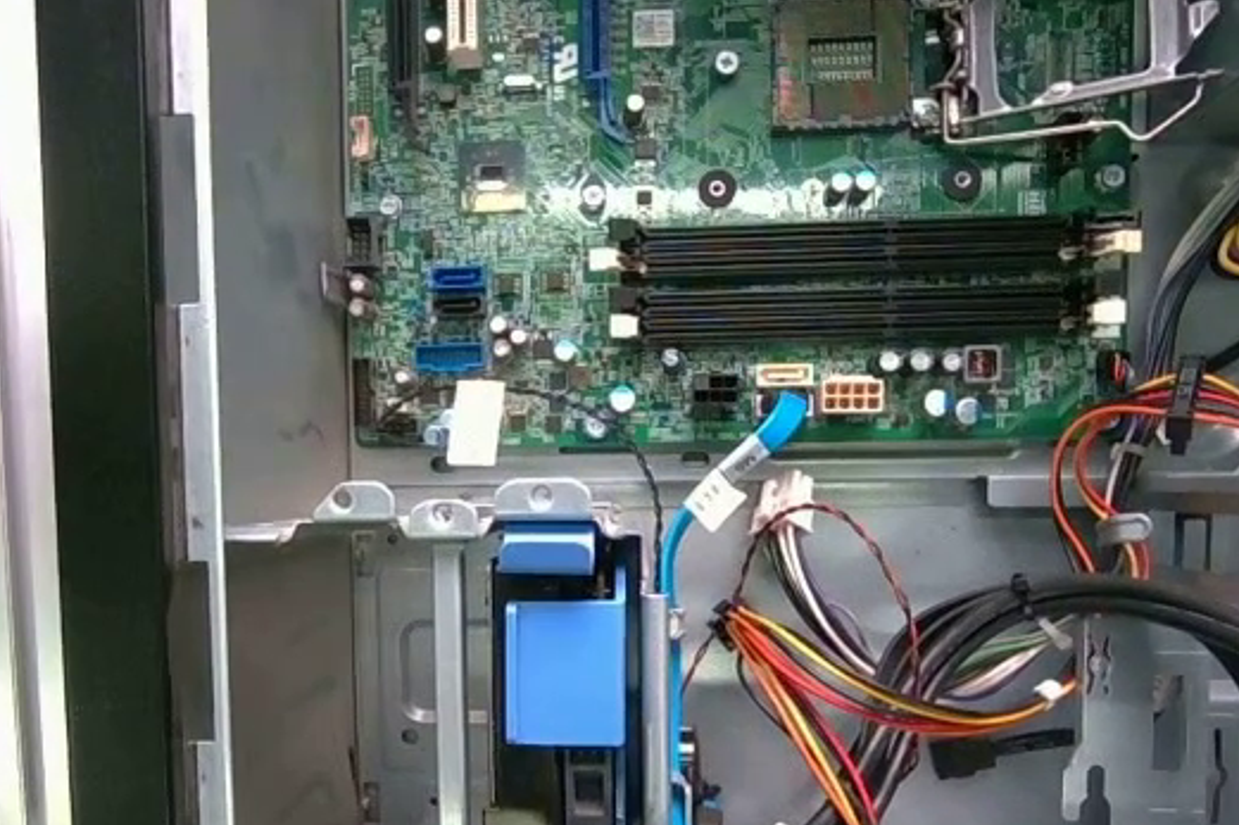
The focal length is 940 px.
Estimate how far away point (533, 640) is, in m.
0.169
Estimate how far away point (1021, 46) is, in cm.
28.4
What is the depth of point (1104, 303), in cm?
26.8
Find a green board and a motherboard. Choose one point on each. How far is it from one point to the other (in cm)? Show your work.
Green board: at (678, 13), depth ~ 29.5 cm
Motherboard: at (664, 191), depth ~ 29.8 cm
Offset in the image plane ~ 5.6 cm
Depth offset = 29.8 - 29.5 = 0.3 cm
Distance = sqrt(offset in the image plane**2 + depth offset**2) = sqrt(5.6**2 + 0.3**2) = 5.6 cm
